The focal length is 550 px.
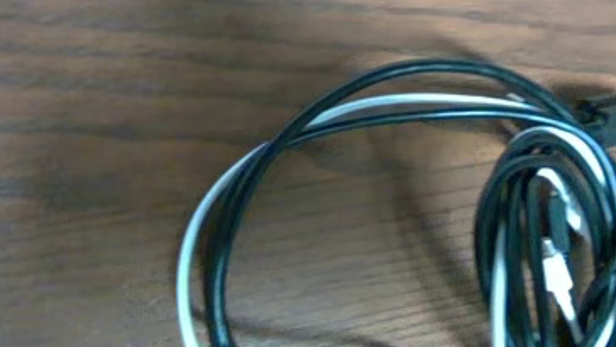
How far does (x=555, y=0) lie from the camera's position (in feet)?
0.750

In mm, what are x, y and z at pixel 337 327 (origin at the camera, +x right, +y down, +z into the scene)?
(10, 51, 182)

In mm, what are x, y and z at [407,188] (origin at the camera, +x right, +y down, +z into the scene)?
(36, 6, 197)

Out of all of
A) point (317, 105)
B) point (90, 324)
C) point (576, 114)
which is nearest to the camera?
point (90, 324)

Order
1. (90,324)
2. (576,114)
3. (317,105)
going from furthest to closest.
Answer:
(576,114) > (317,105) > (90,324)

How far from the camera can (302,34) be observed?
0.655 ft

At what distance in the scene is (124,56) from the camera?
185 mm

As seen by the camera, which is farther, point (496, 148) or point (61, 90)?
point (496, 148)

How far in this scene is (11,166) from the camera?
17.3 centimetres

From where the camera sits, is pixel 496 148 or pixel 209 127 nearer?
pixel 209 127

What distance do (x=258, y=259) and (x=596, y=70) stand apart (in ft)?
0.545

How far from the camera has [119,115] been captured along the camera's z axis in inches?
7.14

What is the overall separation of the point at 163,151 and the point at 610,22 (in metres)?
0.198

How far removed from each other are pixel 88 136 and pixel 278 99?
0.059 meters

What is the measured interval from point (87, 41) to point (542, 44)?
171 mm

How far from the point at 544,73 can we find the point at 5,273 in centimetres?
20.2

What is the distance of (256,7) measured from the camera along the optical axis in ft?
0.650

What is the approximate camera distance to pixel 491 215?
0.518ft

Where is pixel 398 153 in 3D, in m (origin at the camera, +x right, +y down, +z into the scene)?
(0.033, -0.007, 0.199)

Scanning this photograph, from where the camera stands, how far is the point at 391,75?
0.655 feet

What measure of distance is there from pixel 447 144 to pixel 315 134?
5.2 cm

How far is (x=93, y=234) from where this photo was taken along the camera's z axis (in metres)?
0.173
